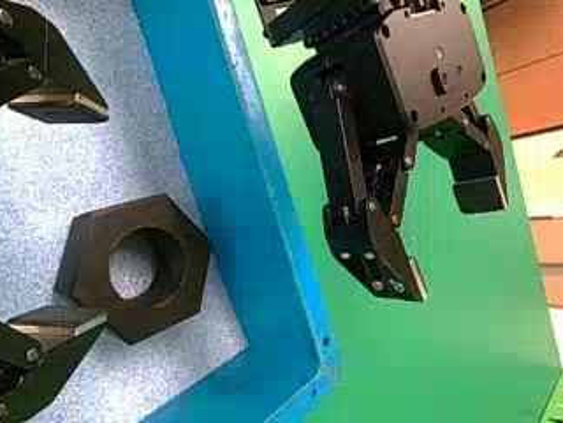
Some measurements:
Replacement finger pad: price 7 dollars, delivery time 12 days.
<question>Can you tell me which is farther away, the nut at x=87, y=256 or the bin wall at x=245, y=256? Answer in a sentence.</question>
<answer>The bin wall sits farther back.</answer>
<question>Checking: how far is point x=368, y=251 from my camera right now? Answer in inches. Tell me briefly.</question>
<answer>Estimated at 6.1 inches.</answer>
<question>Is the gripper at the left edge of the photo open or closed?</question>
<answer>The gripper is open.</answer>
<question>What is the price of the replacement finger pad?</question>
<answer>The replacement finger pad costs 7 dollars.</answer>
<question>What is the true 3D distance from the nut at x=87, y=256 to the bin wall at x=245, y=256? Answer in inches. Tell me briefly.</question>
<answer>Around 4.5 inches.</answer>
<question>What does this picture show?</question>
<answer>A dark hexagonal nut lies in a blue-walled bin with a light grey floor, between the fingers of a gripper, while another black gripper is visible over a green surface outside the bin.</answer>
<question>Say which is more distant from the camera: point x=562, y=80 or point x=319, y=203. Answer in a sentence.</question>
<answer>That would be point x=562, y=80.</answer>
